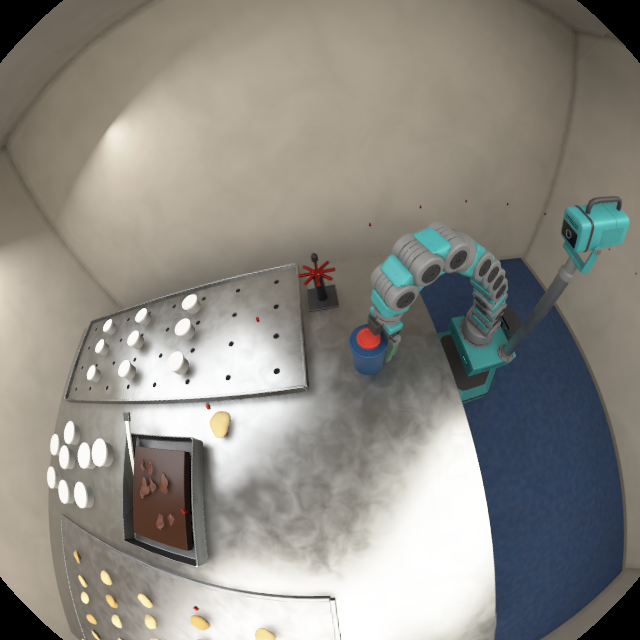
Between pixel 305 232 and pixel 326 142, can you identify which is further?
pixel 305 232

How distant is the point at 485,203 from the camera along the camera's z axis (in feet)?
4.549

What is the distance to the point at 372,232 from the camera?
1583mm

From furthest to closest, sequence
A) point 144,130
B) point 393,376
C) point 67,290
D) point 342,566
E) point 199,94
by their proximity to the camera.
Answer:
point 67,290, point 144,130, point 199,94, point 393,376, point 342,566

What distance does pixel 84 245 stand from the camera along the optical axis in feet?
4.019

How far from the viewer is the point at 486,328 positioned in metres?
0.864

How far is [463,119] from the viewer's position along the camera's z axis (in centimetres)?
91.5

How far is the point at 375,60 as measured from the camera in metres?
0.691

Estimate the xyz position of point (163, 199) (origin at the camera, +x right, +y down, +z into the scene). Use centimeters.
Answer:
(-94.9, -73.1, 116.7)

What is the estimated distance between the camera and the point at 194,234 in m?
1.417

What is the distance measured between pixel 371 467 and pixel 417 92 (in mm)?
1609

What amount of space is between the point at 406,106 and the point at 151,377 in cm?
170.9

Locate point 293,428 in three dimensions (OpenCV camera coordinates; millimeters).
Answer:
(-69, 283, 601)

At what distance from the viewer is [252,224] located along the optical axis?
1.437 metres

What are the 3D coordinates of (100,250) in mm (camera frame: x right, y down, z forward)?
(-1675, -530, 1308)

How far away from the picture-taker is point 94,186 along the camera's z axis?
929 millimetres

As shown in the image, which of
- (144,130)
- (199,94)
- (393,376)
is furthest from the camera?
(144,130)

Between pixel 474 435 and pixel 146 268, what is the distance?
8.229 feet

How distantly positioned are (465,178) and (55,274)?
2996 mm

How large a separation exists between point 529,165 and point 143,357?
257.5cm

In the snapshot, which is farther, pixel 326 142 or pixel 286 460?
pixel 326 142

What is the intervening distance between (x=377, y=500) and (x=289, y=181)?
1465 millimetres
